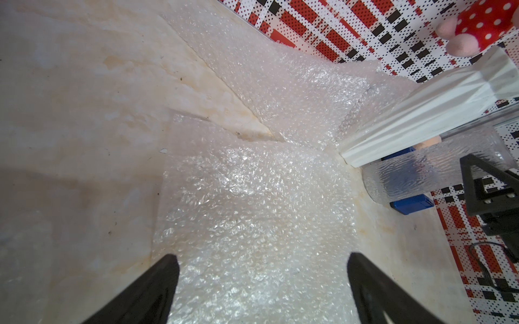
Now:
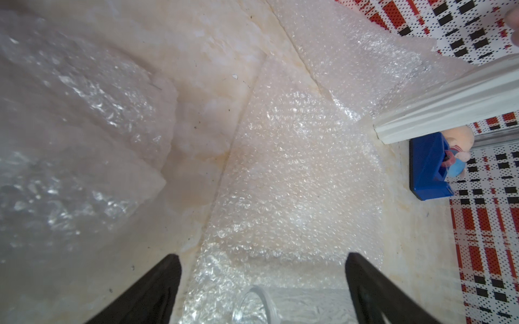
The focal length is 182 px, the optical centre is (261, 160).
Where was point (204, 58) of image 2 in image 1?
[120, 142]
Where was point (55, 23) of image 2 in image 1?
out of view
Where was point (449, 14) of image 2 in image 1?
[387, 33]
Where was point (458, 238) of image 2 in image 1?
[452, 239]
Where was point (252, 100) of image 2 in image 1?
[189, 172]
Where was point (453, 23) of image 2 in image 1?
[394, 40]
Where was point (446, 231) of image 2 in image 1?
[438, 238]
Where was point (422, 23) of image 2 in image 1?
[365, 44]
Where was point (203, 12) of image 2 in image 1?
[117, 90]
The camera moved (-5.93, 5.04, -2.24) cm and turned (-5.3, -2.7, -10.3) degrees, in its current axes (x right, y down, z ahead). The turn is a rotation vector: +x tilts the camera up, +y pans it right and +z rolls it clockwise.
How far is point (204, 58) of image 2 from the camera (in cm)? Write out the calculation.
Same point in image 1: (120, 142)
Lens distortion: small, but non-square pixels can throw off triangulation
Depth: about 20.4 cm
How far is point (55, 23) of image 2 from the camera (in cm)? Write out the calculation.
Same point in image 1: out of view, so can't triangulate
Depth: about 14.0 cm
